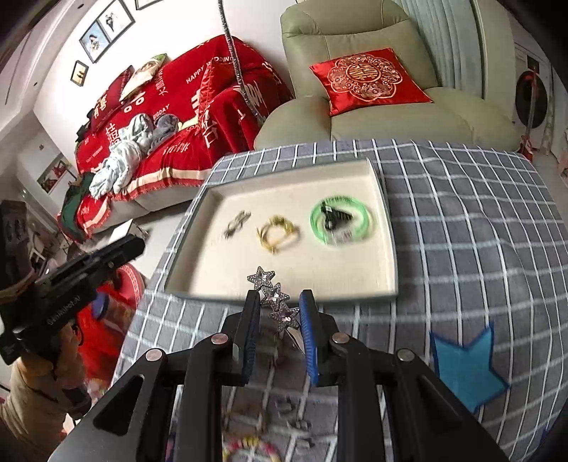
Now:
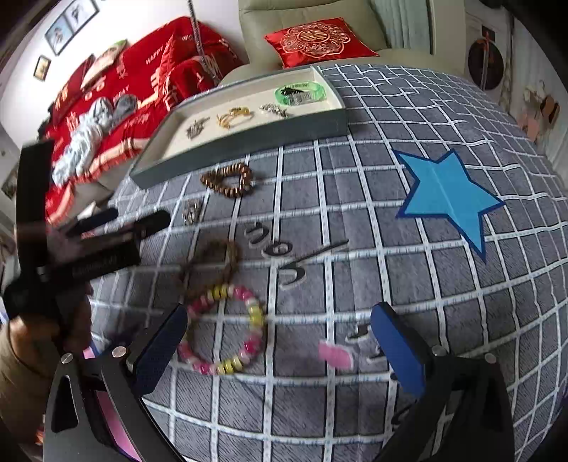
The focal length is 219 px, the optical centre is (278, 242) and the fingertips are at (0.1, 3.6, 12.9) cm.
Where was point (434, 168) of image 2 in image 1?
[461, 358]
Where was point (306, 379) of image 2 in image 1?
out of view
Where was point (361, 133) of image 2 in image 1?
[407, 301]
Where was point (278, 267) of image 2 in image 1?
[297, 438]
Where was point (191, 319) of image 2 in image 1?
[229, 451]
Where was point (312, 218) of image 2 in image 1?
[332, 409]
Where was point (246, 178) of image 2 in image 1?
[281, 347]
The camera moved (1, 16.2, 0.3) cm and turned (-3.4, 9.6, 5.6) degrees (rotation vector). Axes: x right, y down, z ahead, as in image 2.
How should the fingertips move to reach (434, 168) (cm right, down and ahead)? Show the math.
Match in image 1: (461, 358)
Lens distortion: too large to triangulate
Estimated depth ~ 16.7 cm
Right of the camera ~ 15.5 cm
Down from the camera ~ -7.4 cm
Offset = (right, down, depth) - fingertips = (15.5, -7.4, 16.7) - (0.1, 3.6, 12.9) = (15.4, -11.0, 3.8) cm
Between the fingers? no
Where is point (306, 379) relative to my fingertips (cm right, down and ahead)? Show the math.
Match in image 1: out of view, so can't triangulate
Estimated depth ~ 11.6 cm
Right of the camera ~ 1.8 cm
Down from the camera ~ 8.4 cm
Offset = (right, down, depth) - fingertips = (1.8, 8.4, 11.6) - (0.1, 3.6, 12.9) = (1.7, 4.8, -1.3) cm
Between the fingers? no
